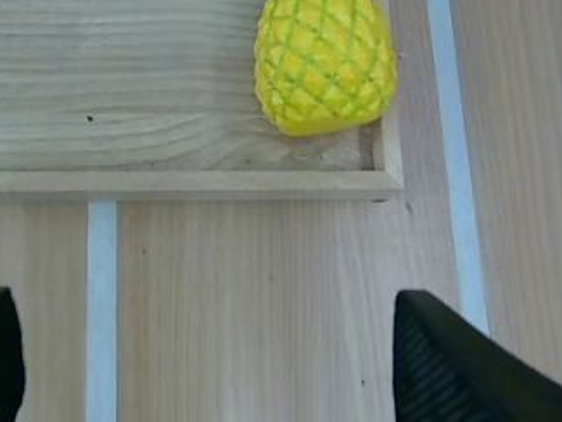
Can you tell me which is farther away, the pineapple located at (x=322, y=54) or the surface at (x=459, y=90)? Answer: the surface at (x=459, y=90)
